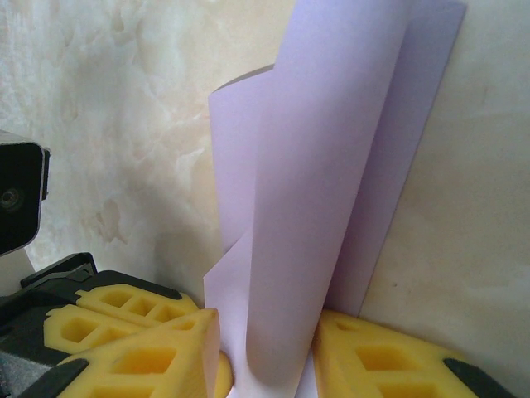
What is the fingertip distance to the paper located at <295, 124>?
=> From the end effector fingertips to the paper located at <295, 124> it is 2in.
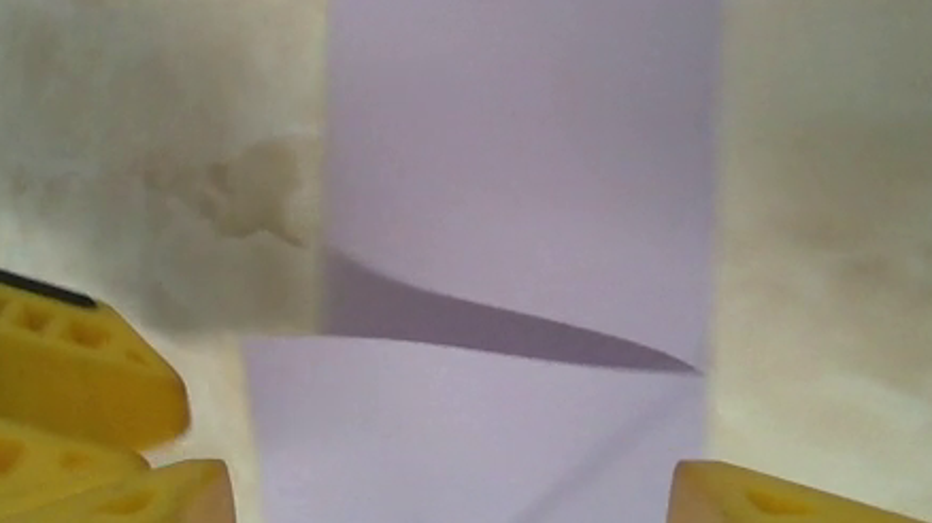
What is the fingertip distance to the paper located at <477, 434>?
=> From the end effector fingertips to the paper located at <477, 434> it is 3in.
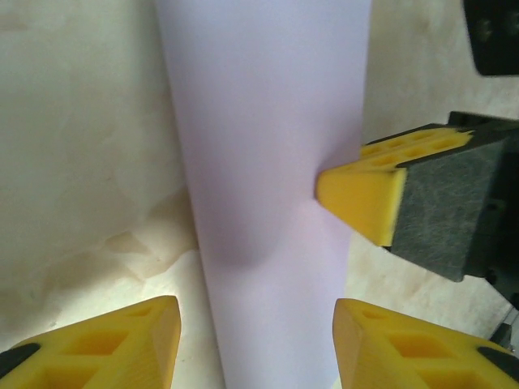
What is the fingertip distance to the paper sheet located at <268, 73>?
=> From the end effector fingertips to the paper sheet located at <268, 73> it is 3in.
